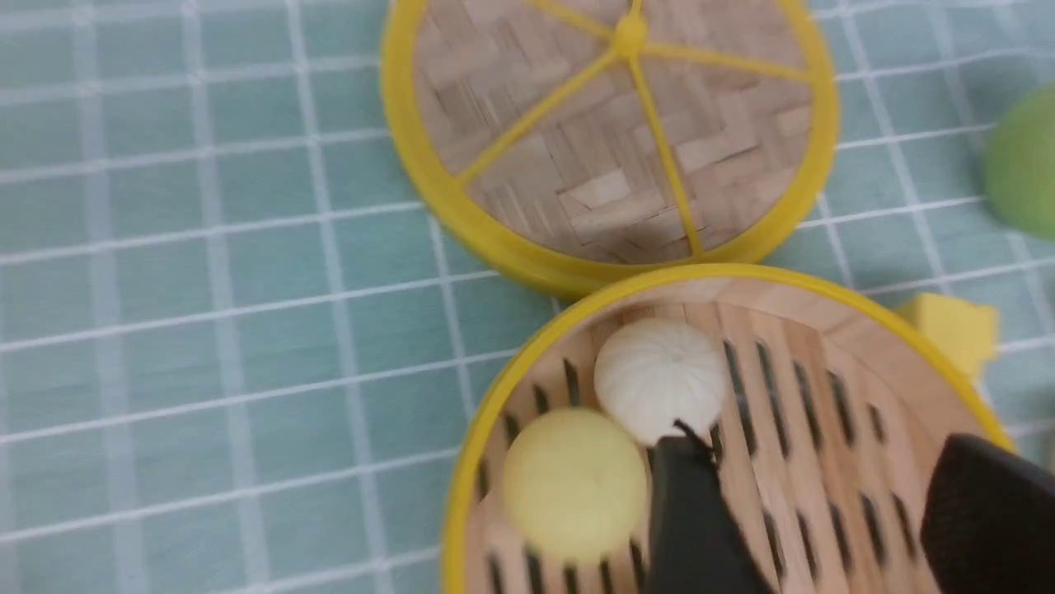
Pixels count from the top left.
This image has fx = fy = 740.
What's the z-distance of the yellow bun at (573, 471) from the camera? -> 26.4 centimetres
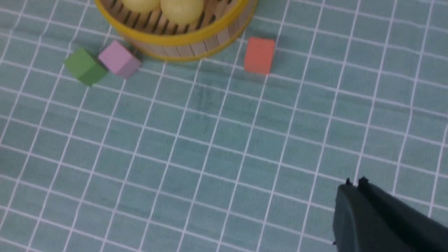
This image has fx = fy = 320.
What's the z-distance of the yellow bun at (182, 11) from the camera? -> 41.5 centimetres
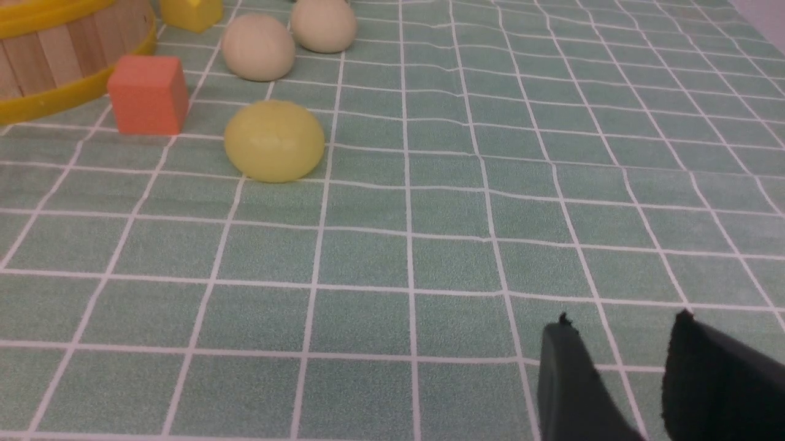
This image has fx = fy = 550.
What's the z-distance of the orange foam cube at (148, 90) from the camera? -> 32.7 centimetres
